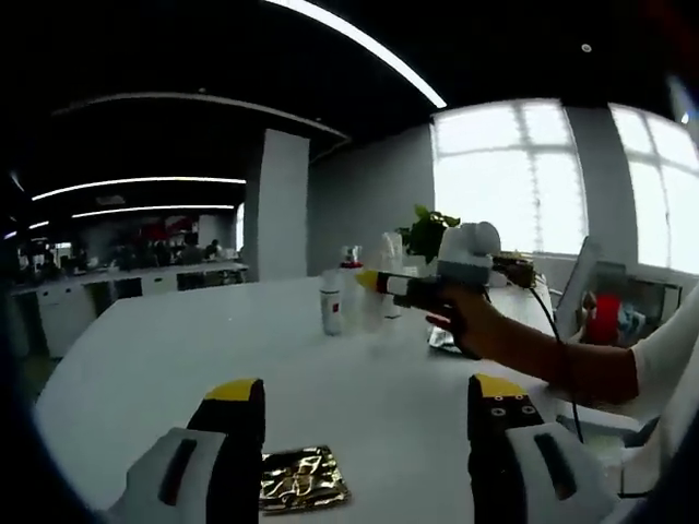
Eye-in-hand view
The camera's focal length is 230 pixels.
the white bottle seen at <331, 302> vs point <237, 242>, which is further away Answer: point <237, 242>
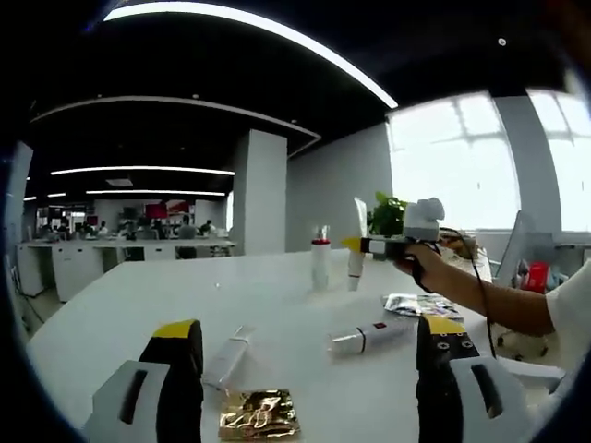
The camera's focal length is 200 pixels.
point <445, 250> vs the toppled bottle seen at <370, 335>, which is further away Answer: point <445, 250>
